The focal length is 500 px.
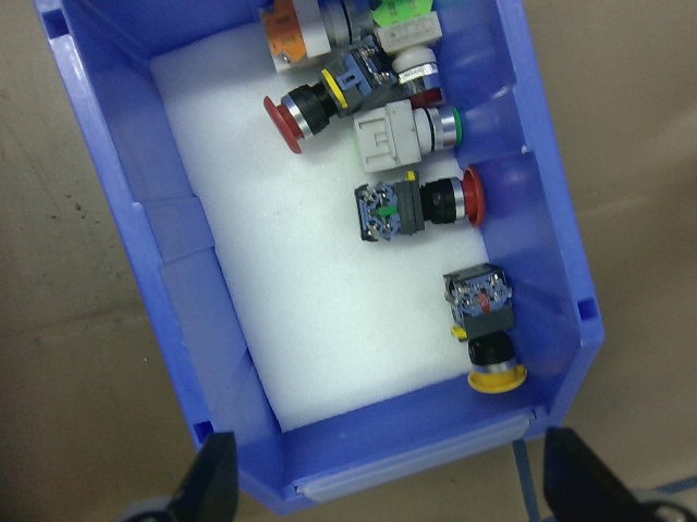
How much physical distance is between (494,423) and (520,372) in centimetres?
3.8

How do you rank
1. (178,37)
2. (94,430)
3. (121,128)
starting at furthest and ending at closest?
(94,430) > (178,37) > (121,128)

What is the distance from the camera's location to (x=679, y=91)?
13.50 inches

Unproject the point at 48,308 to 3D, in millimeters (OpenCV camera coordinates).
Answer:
(-213, 34, 351)

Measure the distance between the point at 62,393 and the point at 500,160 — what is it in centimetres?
33.4

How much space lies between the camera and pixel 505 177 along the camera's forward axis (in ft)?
0.860

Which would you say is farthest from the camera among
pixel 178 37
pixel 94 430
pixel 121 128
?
pixel 94 430

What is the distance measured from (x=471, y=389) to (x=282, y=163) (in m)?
0.194

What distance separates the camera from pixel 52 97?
1.094 feet

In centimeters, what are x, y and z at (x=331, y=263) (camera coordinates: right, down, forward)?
(-1.4, 0.2, 33.8)

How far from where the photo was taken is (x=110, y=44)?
0.253 meters

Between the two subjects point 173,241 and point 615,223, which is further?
point 615,223

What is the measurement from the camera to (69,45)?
0.211 m

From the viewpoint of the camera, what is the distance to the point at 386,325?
1.135 ft

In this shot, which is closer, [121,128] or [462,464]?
[121,128]

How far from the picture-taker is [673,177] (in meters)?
0.351

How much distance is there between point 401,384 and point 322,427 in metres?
0.061

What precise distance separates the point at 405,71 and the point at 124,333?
25.8 centimetres

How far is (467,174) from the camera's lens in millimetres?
302

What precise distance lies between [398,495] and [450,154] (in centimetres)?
25.3

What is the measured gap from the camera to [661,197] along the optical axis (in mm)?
353

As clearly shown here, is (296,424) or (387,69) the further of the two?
(296,424)

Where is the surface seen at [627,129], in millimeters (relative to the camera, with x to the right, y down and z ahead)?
(189, -90, 345)
